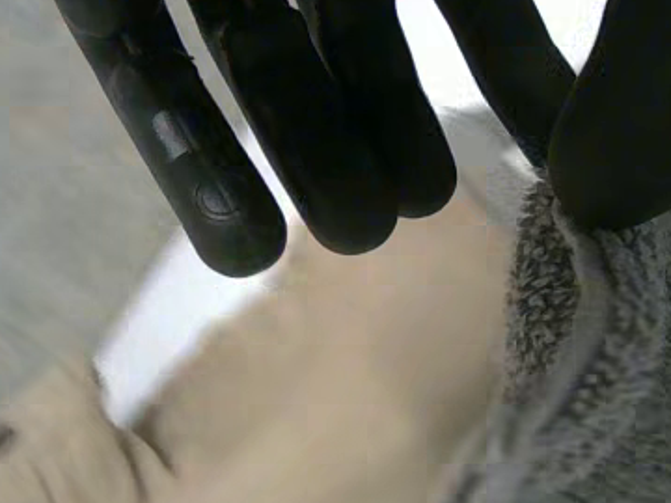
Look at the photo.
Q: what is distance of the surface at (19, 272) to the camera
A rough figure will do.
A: Approximately 26in.
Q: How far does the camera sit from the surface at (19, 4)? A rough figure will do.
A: Approximately 24in.
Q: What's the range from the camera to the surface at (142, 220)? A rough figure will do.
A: Approximately 27in.
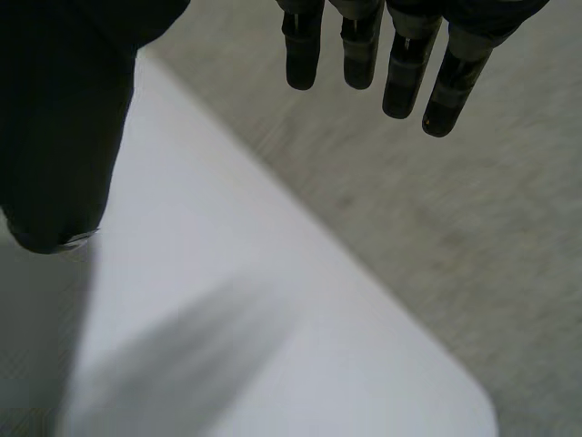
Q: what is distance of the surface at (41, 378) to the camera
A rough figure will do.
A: Approximately 9in.
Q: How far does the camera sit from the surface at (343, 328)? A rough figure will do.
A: Approximately 20in.
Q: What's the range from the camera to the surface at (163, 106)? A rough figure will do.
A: Approximately 26in.
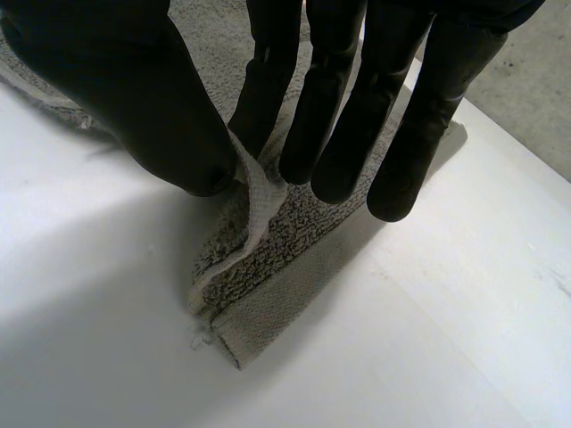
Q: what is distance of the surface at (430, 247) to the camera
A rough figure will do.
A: Approximately 9in.
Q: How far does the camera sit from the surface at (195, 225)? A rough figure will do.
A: Approximately 6in.
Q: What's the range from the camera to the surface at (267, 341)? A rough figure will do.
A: Approximately 5in.
